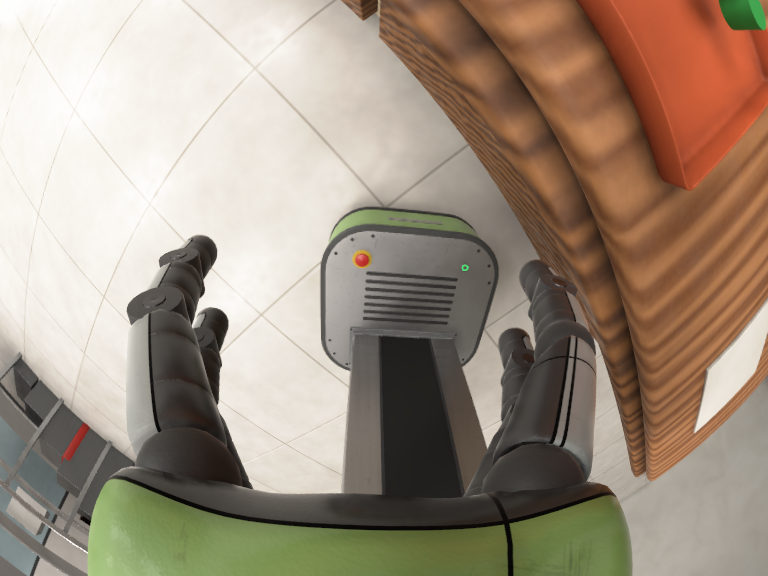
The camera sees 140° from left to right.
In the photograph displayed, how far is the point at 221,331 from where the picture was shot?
12.8cm

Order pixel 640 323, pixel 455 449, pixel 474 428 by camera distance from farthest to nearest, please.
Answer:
pixel 474 428, pixel 455 449, pixel 640 323

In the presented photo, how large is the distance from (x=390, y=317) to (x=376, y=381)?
0.20 metres

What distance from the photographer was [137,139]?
769mm

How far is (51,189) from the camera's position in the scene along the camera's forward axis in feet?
2.59

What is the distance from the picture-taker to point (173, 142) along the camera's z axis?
79.4cm

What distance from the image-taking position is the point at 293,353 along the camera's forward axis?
1.20 metres

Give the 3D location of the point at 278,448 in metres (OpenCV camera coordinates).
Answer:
(-0.589, 0.896, 1.534)

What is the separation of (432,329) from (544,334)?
780 millimetres

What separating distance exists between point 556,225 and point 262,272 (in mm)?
974

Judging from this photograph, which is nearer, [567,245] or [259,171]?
[567,245]

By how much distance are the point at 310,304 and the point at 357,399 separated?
1.772 feet

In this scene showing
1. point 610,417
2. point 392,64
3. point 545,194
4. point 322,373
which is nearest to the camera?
point 545,194

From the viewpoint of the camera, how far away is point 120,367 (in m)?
1.26

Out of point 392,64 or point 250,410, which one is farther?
point 250,410

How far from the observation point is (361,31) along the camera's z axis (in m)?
0.68

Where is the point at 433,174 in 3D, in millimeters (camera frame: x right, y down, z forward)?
(148, -340, 893)

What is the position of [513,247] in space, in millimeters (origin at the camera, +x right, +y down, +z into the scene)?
(443, -139, 1009)

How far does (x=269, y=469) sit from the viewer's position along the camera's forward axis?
1661 millimetres

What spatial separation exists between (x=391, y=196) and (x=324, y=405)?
37.90 inches

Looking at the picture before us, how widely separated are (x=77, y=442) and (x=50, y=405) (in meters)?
0.38

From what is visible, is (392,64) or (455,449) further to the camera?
(392,64)

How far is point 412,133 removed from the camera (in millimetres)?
833
